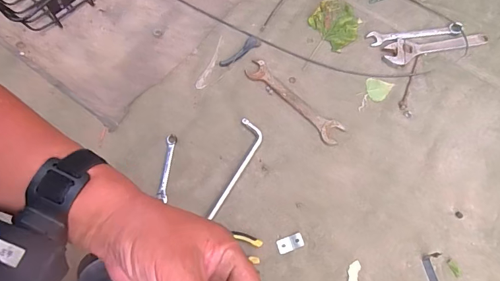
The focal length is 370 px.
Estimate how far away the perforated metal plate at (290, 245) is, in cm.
75.3
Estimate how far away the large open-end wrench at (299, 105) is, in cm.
86.7
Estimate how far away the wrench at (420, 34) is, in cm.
95.8
